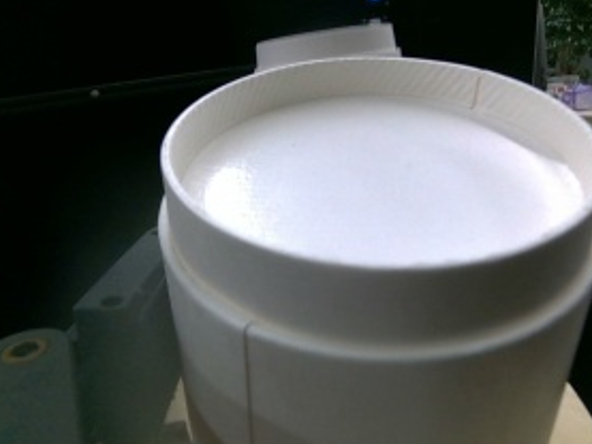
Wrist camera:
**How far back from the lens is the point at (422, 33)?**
around 1.43 m

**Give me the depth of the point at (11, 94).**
around 1.15 m

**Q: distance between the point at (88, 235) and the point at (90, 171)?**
around 0.18 m

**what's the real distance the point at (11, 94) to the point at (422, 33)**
around 1.15 m

